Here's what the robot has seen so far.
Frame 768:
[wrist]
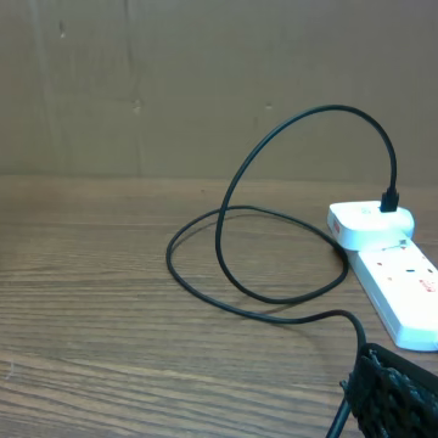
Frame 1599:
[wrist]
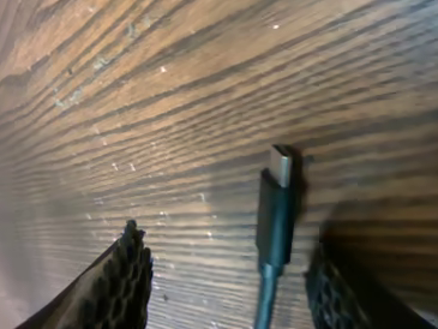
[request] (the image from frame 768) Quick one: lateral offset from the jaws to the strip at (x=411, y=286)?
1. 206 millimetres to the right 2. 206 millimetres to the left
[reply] 1.
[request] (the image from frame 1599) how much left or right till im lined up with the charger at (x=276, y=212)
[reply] 9 millimetres to the right
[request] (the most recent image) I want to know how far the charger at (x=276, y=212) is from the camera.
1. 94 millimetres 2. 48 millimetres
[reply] 1.
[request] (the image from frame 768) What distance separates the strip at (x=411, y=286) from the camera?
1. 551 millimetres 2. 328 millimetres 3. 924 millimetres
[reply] 2.
